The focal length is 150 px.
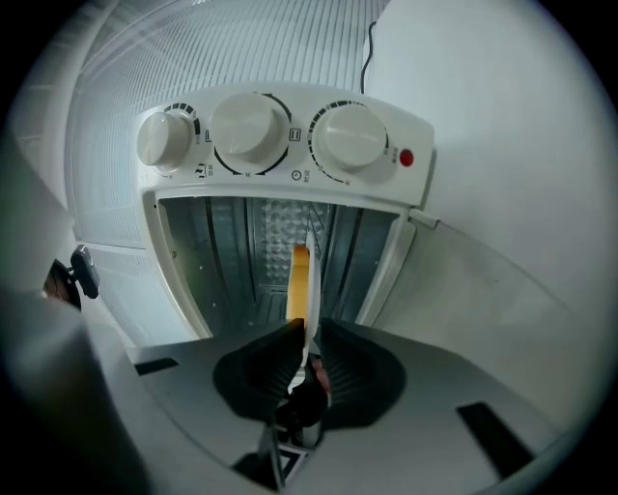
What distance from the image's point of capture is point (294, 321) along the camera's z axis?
0.098 metres

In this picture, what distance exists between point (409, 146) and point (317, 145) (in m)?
0.069

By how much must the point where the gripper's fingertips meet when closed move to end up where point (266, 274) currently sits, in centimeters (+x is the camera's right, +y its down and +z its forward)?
(-13.2, 2.8, 32.7)

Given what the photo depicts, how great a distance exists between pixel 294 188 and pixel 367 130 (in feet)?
0.186

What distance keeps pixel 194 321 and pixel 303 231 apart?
0.302 m

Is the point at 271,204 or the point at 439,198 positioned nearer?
the point at 439,198

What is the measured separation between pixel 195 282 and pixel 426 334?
0.846 feet

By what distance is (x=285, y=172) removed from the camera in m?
0.085

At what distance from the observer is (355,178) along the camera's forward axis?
0.090 meters

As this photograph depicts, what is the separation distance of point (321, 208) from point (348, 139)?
284 mm

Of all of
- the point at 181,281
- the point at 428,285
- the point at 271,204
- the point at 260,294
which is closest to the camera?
the point at 428,285

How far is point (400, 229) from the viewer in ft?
0.384

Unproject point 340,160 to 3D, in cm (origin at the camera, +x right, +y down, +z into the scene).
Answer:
(1.6, -4.8, 7.2)

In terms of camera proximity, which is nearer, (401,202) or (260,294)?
(401,202)

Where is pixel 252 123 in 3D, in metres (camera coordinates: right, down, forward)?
(-0.031, -0.067, 0.061)

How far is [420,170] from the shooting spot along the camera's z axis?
0.089 m

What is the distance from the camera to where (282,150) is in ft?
0.258

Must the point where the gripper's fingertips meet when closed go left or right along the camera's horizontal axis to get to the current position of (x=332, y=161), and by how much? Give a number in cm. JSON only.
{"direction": "right", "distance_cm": 2.0}

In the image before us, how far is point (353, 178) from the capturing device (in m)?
0.090

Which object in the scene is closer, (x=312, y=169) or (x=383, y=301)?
(x=312, y=169)

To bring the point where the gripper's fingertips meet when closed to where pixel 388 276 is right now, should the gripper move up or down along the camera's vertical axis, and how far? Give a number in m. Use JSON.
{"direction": "up", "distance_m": 0.023}

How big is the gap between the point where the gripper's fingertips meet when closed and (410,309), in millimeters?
111

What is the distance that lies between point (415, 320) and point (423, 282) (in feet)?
0.132

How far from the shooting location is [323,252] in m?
0.376

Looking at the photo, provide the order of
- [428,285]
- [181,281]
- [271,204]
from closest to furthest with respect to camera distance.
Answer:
1. [428,285]
2. [181,281]
3. [271,204]

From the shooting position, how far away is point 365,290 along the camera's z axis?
0.181 meters

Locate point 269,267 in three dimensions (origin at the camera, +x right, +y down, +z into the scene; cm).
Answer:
(-12.4, 5.8, 42.5)
